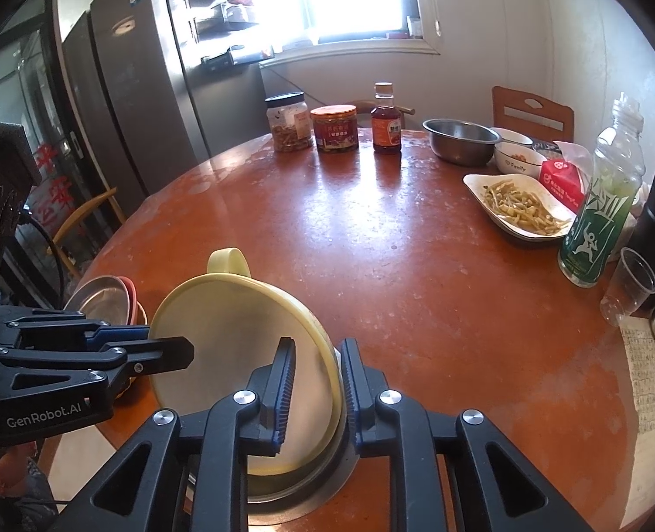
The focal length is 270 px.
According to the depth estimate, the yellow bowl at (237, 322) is 140 mm from the camera.
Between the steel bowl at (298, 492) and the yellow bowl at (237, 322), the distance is 102 mm.
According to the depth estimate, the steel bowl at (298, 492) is 104 mm from the camera.
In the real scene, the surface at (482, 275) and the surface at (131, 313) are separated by 369 mm, point to point.
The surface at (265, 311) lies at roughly 136 mm from the camera.
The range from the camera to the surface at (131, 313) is 215 mm.
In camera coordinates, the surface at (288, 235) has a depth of 350 mm.
